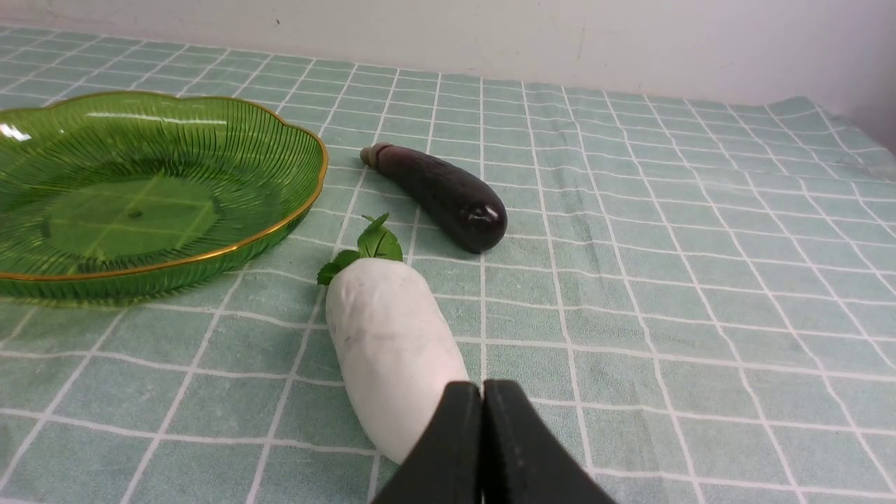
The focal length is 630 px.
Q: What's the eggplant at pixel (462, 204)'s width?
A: 1.5 in
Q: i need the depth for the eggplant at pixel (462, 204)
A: 16.4 in
